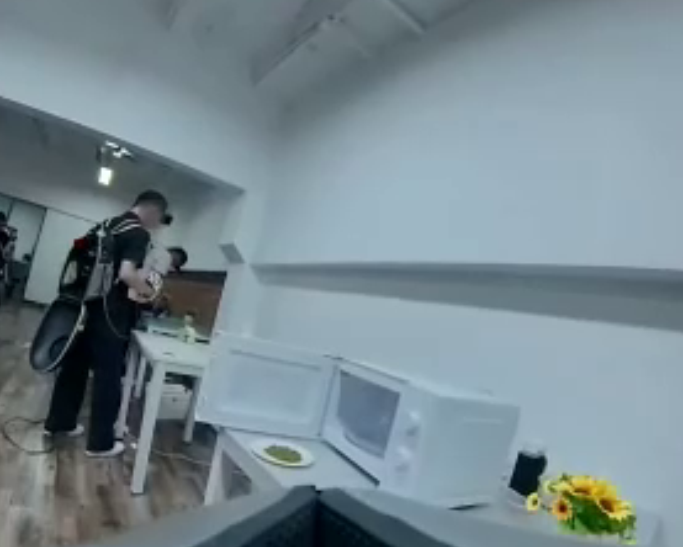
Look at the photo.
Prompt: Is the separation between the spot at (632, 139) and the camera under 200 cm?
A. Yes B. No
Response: A.

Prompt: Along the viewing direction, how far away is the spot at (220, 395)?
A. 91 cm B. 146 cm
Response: A.

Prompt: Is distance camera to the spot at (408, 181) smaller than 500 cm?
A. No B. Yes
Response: B.

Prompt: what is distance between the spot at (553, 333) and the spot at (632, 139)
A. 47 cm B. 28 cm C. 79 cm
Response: C.

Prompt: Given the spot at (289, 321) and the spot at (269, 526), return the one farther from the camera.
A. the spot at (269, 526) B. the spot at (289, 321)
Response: B.

